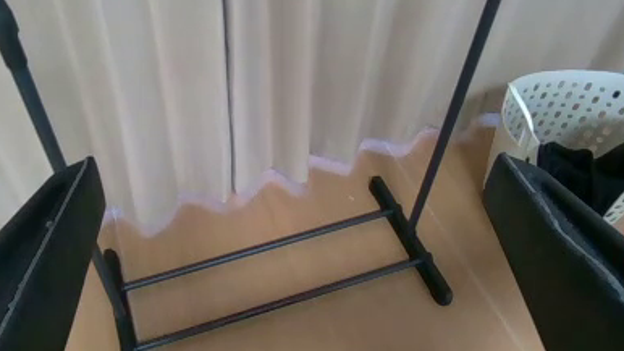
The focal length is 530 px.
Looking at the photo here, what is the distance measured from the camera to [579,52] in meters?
1.625

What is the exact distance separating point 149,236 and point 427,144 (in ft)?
2.838

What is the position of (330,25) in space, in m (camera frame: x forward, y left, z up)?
(1.210, -0.037, 0.338)

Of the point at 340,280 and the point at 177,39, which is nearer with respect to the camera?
the point at 177,39

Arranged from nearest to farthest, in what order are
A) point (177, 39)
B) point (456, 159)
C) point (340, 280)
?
point (177, 39) < point (340, 280) < point (456, 159)

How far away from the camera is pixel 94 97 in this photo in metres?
1.086

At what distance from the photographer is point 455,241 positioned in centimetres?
142.3

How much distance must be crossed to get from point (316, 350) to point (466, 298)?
39.2 centimetres

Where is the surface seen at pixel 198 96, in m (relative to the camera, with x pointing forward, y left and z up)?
(1.173, 0.258, 0.178)

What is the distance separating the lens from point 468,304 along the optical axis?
1.299 metres

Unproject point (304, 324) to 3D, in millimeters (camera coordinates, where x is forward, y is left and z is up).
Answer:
(1234, 21, -348)

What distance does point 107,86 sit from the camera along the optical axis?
104.6 cm

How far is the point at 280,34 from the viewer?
44.49 inches

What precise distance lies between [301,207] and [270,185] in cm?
11.8

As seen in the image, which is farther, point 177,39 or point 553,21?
point 553,21

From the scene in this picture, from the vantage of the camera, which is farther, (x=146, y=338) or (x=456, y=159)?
(x=456, y=159)

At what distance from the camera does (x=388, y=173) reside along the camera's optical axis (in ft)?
5.140

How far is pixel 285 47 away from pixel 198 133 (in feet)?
0.980

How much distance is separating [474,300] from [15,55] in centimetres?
111.6

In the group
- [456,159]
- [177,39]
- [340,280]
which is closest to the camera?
[177,39]

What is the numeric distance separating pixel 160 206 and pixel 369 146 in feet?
2.105

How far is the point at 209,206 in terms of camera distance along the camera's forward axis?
4.760ft

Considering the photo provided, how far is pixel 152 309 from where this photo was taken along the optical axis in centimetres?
123.0
